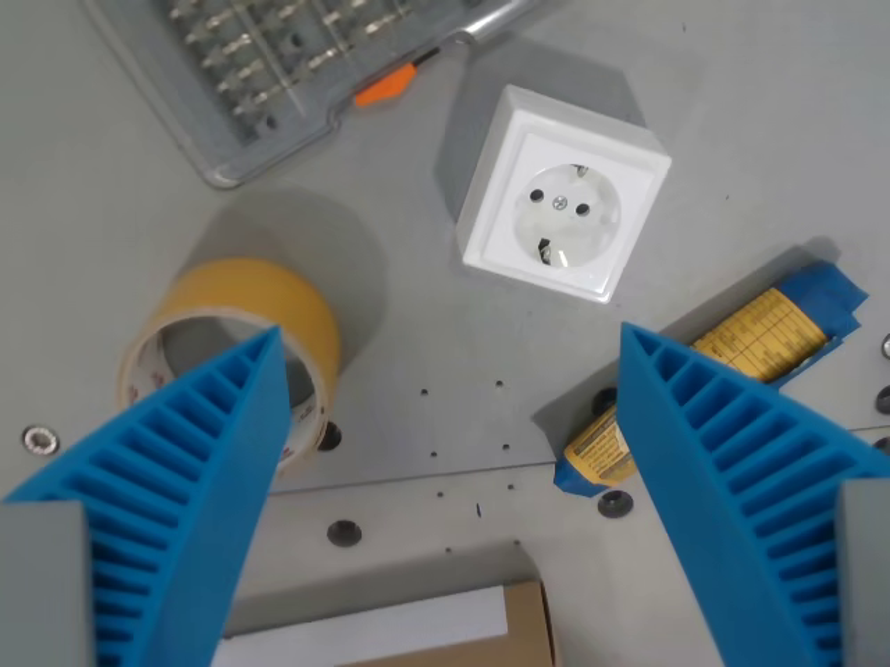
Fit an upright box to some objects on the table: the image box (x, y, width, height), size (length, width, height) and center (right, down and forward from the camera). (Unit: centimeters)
white power socket: [458, 86, 214, 217]; [6.3, 6.2, 5.0]; [4.3, -5.7, 33.1] cm

